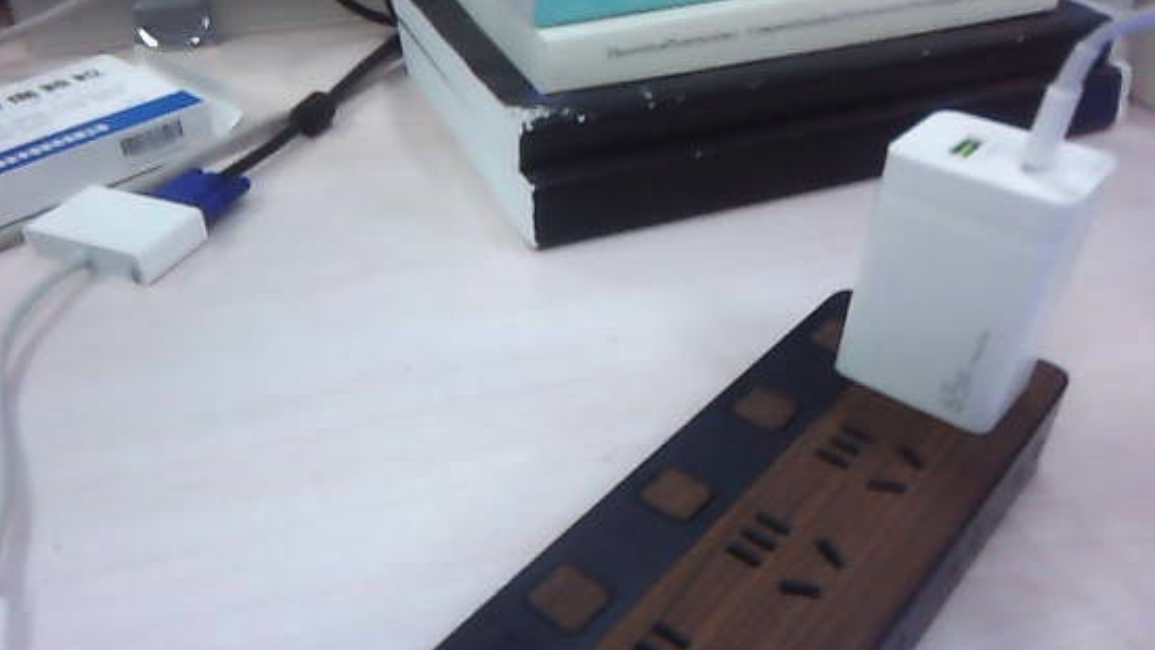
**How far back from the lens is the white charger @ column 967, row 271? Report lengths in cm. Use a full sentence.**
In camera coordinates, the white charger @ column 967, row 271 has a depth of 22.8 cm.

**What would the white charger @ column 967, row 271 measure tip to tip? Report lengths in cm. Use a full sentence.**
The overall length of the white charger @ column 967, row 271 works out to 7.4 cm.

